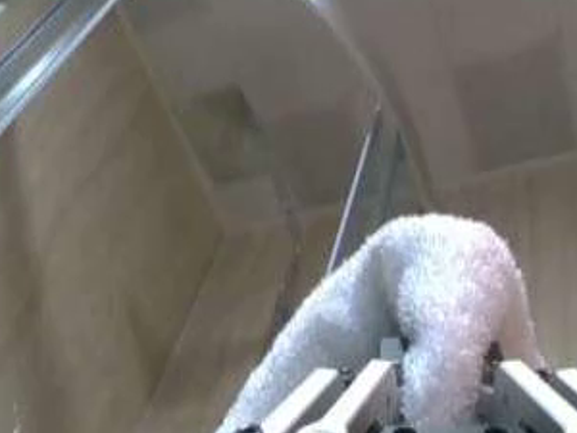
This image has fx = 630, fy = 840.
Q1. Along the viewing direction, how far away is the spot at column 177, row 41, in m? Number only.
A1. 1.93

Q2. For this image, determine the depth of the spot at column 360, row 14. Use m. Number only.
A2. 1.70

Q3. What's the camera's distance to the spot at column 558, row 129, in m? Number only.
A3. 1.66

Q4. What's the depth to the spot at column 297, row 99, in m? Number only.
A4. 1.88

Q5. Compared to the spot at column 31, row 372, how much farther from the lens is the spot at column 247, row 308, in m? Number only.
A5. 0.33

